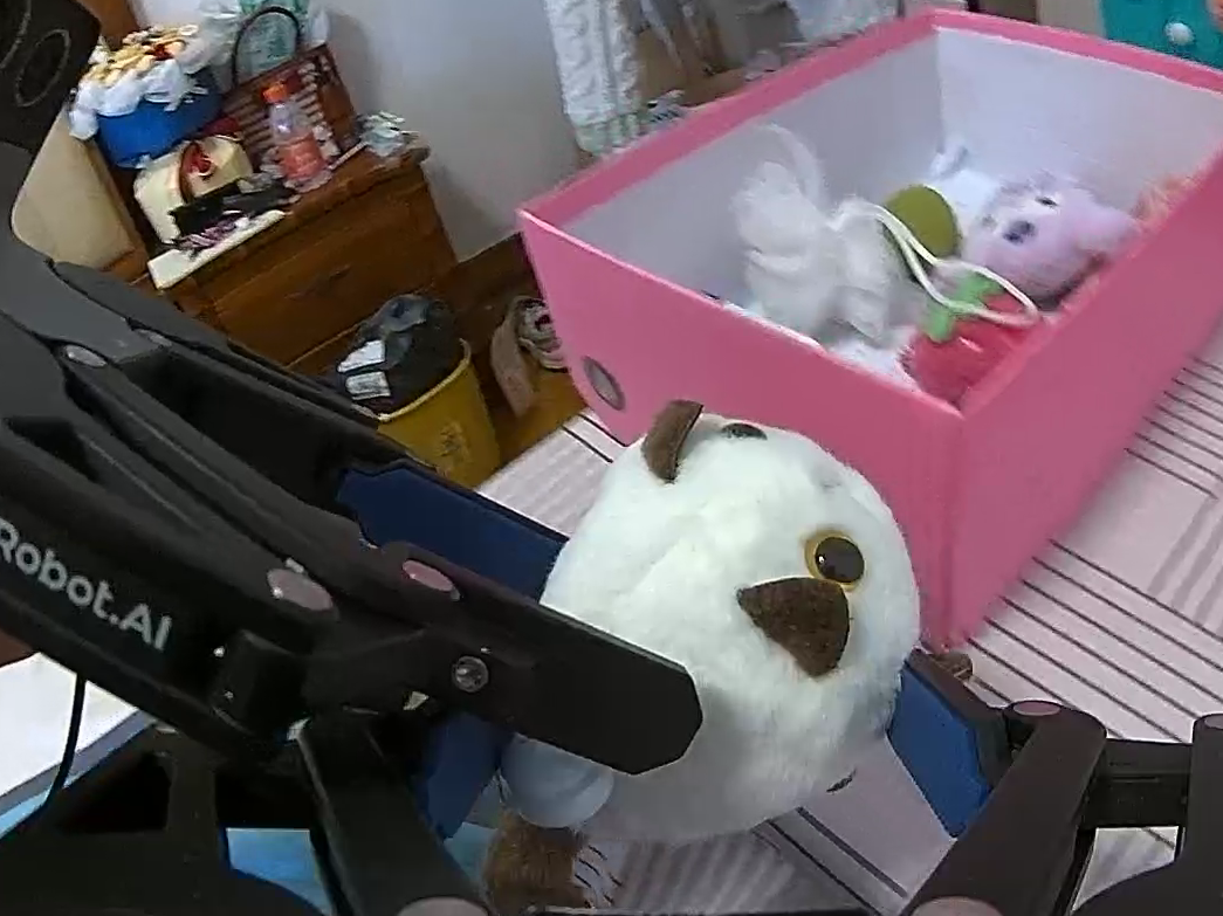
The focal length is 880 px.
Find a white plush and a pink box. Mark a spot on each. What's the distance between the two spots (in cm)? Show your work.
White plush: at (657, 567), depth ~ 14.9 cm
Pink box: at (975, 450), depth ~ 21.8 cm
Gap in the image plane ~ 8.2 cm
Depth gap = 21.8 - 14.9 = 6.9 cm
Distance = sqrt(gap in the image plane**2 + depth gap**2) = sqrt(8.2**2 + 6.9**2) = 10.7 cm
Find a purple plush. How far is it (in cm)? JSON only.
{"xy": [1041, 234], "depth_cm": 37.2}
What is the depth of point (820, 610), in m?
0.14
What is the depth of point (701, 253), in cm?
40.2
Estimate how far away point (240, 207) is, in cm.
116.2
